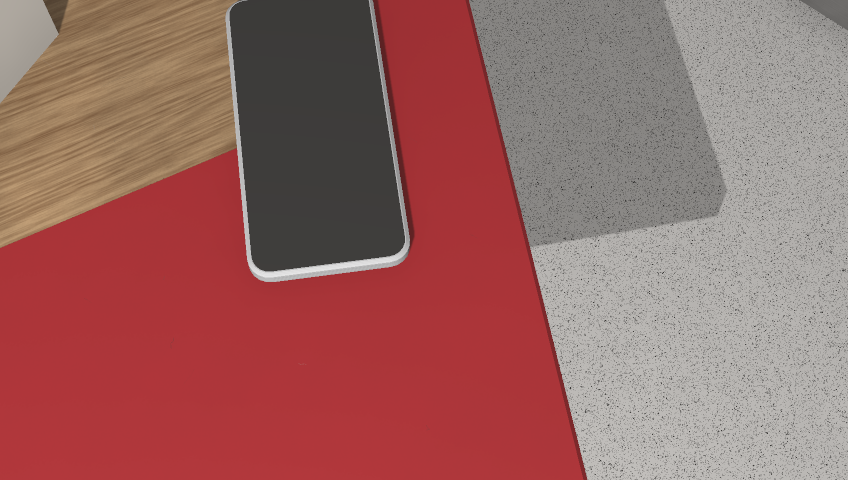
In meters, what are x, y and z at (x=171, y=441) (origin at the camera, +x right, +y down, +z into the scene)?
(-0.100, 0.079, 0.464)

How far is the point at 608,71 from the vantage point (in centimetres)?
154.3

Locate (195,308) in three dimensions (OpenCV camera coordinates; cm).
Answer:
(-9.5, 2.8, 48.8)

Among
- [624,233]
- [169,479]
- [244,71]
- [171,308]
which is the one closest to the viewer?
[169,479]

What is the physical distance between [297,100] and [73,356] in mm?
146

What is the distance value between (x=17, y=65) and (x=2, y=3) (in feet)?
0.12

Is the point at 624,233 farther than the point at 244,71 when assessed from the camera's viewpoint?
Yes

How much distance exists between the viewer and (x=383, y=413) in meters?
0.47

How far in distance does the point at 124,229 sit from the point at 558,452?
0.20 meters

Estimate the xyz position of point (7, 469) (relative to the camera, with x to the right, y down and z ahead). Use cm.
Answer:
(-16.2, 9.0, 45.9)

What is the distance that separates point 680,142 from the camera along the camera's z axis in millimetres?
1499

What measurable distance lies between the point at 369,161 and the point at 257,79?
0.07m

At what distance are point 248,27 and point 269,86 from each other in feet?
0.11

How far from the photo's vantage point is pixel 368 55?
0.53m

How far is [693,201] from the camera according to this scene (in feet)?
4.80

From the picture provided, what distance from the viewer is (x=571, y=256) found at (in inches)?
56.31

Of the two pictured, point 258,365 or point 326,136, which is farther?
point 326,136

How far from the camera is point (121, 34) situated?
545 mm

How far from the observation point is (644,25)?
5.166 feet

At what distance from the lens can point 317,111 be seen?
519 millimetres

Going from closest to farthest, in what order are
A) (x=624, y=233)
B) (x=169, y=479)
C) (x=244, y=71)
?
(x=169, y=479) < (x=244, y=71) < (x=624, y=233)

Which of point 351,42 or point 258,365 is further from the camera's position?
point 351,42

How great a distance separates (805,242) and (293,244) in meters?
1.08
